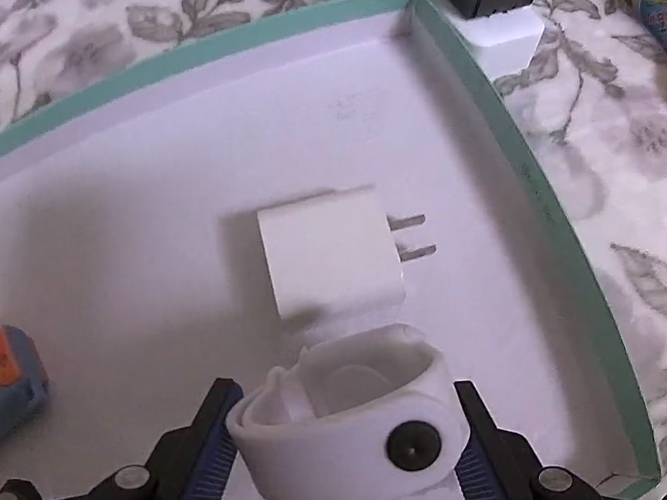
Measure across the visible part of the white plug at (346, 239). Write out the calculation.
Physical size: about 4.1 cm
Endpoints: (336, 192), (362, 310)
Size in pixels = sqrt((362 - 336)^2 + (310 - 192)^2) = 121 px
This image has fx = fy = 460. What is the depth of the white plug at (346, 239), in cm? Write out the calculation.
Distance from the camera = focal length * physical size / size in pixels = 460 * 4.1 / 121 = 15.6 cm
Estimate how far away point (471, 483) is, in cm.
8.9
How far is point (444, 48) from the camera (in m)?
0.19
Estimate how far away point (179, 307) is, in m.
0.17
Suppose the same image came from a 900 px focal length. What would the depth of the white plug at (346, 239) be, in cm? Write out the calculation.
Distance from the camera = focal length * physical size / size in pixels = 900 * 4.1 / 121 = 30.5 cm
